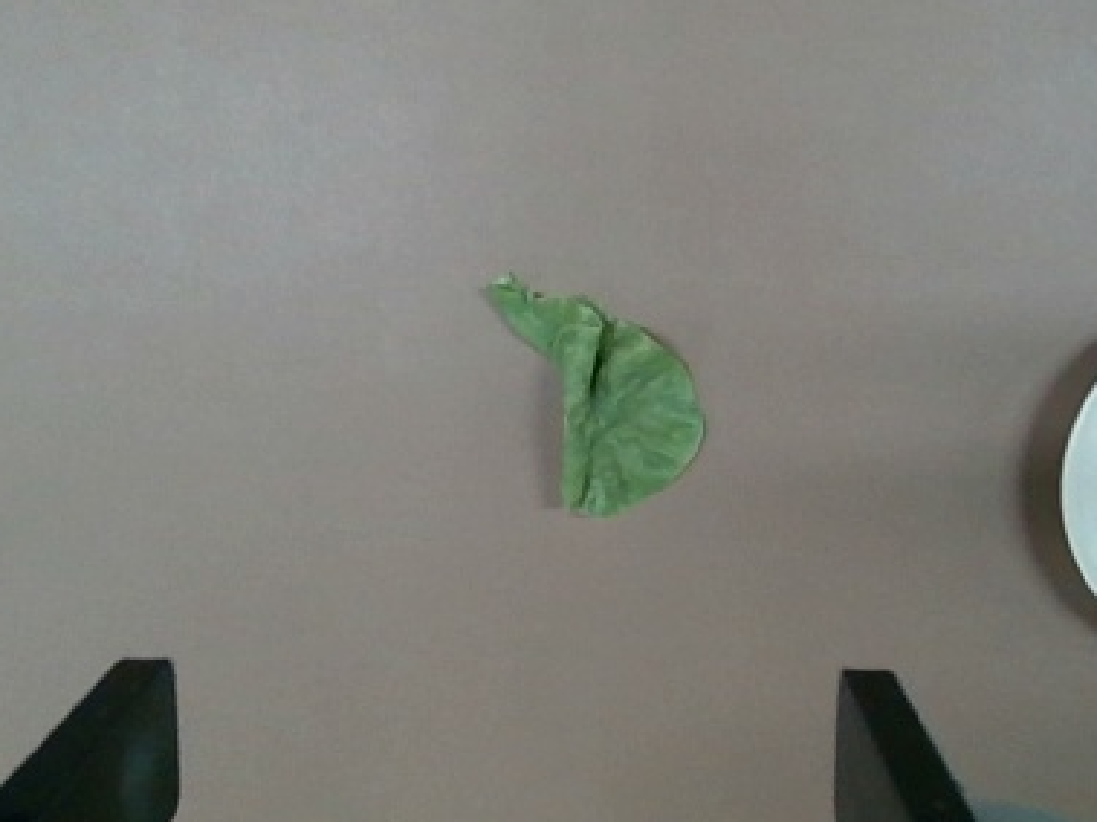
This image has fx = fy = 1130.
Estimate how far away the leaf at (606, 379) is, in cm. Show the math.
Physical span ≈ 12.0 cm
Endpoints: (576, 296), (648, 497)
Span in the image = √((648 − 576)² + (497 − 296)²) = 214 px
Distance = focal length × physical span / span in the image = 1130 × 12.0 / 214 = 63.4 cm
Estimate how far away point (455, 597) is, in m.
0.63
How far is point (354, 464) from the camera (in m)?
0.63
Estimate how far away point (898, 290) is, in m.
0.62
